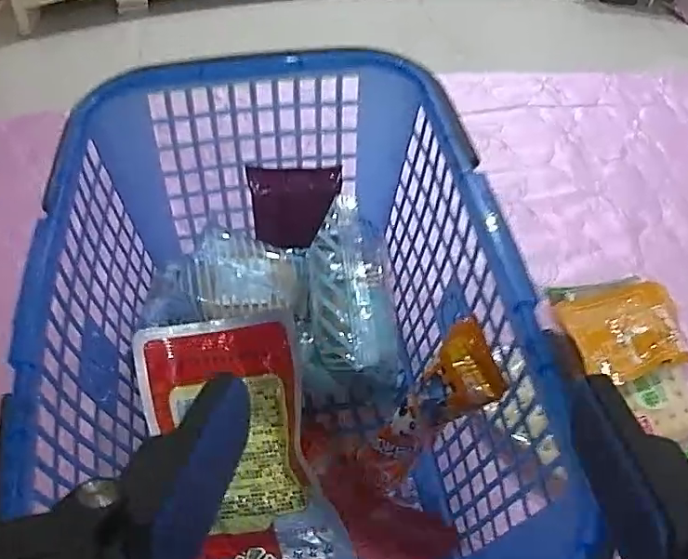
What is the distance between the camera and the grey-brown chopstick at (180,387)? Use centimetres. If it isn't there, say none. none
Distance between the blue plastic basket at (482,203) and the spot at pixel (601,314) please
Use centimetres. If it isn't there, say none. 14.3
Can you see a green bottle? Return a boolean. False
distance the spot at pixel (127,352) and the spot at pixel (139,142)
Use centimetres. 10.7
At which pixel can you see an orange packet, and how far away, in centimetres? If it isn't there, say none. (624,324), 30.4 cm
